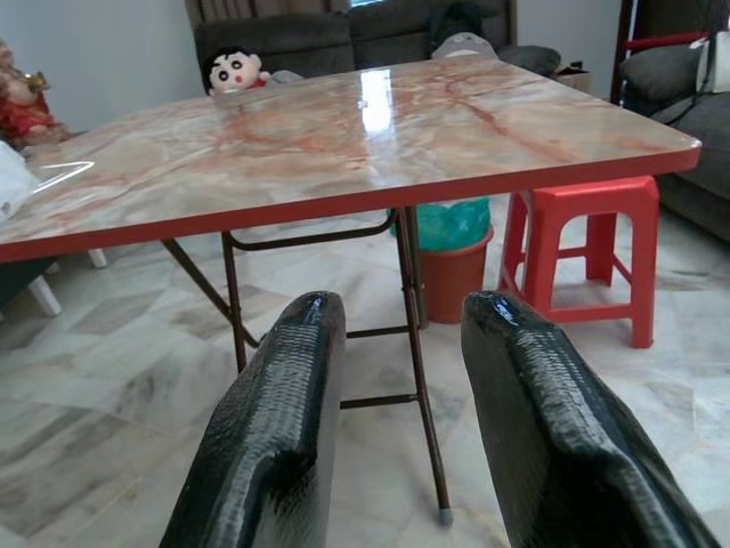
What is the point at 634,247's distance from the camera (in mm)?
1050

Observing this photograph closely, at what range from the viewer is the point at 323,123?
64.5cm

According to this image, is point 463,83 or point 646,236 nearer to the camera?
point 463,83

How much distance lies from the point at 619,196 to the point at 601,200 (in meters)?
0.037

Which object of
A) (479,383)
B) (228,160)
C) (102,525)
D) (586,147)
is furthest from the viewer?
(102,525)

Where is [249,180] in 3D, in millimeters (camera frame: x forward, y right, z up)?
(468, -121, 89)

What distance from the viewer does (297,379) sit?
6.4 centimetres

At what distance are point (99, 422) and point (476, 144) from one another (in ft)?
3.980

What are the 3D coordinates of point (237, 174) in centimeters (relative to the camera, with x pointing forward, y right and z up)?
(49.9, -14.1, 10.2)

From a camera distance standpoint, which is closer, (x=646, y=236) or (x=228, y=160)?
(x=228, y=160)

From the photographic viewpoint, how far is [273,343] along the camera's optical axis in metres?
0.071

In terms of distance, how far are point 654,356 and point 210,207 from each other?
112.8cm

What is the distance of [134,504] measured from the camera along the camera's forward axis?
979 millimetres

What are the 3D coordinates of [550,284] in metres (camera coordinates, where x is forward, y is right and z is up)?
(1.108, 0.430, -0.036)

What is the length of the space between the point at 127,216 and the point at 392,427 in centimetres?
79.5

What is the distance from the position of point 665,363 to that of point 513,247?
47.5 centimetres

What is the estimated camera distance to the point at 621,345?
118.0cm

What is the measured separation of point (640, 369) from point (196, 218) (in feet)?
3.587

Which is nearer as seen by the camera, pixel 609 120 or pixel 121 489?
pixel 609 120

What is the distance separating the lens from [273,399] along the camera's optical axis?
0.199 ft

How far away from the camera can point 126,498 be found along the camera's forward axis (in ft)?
3.260

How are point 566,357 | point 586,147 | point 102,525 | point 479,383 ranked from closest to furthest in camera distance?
point 566,357 < point 479,383 < point 586,147 < point 102,525

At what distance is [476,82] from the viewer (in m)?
0.749
